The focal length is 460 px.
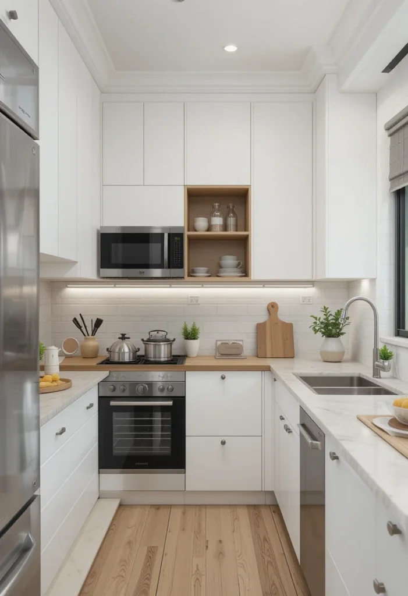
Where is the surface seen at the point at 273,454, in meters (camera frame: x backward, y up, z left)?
(-3.09, -1.05, -0.47)

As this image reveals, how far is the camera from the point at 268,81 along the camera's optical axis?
329 centimetres

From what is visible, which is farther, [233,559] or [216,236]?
[216,236]

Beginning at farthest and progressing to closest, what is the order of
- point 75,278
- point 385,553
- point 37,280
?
point 75,278, point 37,280, point 385,553

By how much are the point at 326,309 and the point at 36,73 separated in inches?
99.1

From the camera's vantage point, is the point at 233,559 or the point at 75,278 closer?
the point at 233,559

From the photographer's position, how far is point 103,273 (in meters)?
3.29

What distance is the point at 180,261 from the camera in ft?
10.8

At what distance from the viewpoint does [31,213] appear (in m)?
1.38

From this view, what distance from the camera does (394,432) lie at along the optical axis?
1536 millimetres

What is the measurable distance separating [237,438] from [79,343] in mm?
1425

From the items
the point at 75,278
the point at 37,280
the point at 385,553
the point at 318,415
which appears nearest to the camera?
the point at 385,553

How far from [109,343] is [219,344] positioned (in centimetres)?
88

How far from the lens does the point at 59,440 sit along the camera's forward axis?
7.14 ft

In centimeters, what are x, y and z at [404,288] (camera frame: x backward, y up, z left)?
(-284, 6, -124)

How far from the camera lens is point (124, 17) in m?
2.61

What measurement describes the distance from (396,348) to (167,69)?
2401 millimetres

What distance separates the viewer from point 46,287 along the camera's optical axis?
3.56 meters

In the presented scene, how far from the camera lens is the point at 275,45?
290 centimetres

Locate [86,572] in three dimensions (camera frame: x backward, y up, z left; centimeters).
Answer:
(-227, -135, 58)

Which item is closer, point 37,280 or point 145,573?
point 37,280

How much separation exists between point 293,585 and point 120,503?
1.33m

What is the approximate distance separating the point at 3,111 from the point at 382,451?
1454mm
